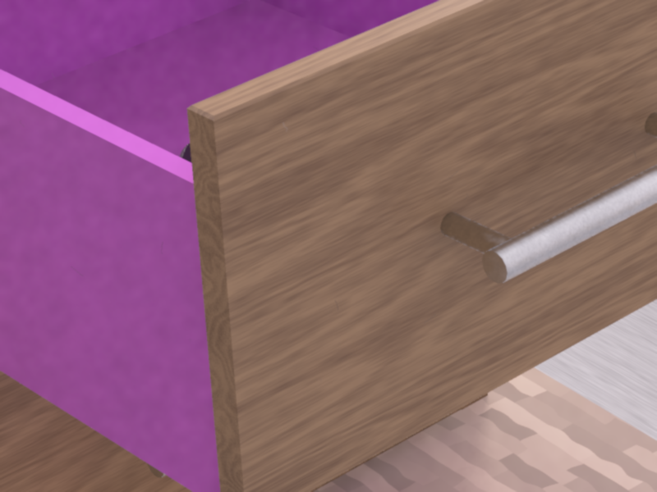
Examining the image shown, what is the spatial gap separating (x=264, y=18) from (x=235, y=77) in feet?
0.201

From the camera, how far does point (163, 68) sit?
3.510ft

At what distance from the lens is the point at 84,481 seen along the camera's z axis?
99.1 centimetres

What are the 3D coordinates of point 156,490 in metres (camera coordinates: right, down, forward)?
(-0.070, 0.100, 1.021)

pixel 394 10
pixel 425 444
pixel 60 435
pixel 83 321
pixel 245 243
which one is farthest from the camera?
pixel 425 444

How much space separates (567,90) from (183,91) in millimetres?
277

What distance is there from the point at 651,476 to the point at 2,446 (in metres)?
0.307

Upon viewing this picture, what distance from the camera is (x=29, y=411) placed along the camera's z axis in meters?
0.958

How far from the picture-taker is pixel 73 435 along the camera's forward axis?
0.978m

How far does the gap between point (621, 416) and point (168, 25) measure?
1245 mm

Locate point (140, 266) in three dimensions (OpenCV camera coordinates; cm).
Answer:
(-5.8, 0.6, 77.0)

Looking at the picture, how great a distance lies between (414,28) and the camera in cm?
75.3

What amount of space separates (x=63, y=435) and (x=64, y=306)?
6.67 inches

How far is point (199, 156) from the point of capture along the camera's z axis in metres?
0.719

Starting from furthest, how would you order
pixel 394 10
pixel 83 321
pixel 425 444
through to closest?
pixel 425 444
pixel 394 10
pixel 83 321

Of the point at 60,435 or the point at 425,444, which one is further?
the point at 425,444

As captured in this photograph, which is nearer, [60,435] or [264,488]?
[264,488]

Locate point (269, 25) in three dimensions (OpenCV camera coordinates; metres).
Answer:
(-0.026, -0.098, 1.104)

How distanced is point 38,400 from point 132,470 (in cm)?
6.6

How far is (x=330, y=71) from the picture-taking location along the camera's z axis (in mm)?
732

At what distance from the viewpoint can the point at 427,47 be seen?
75.7 cm

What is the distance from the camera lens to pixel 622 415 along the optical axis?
2.275 m

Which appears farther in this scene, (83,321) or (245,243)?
(83,321)
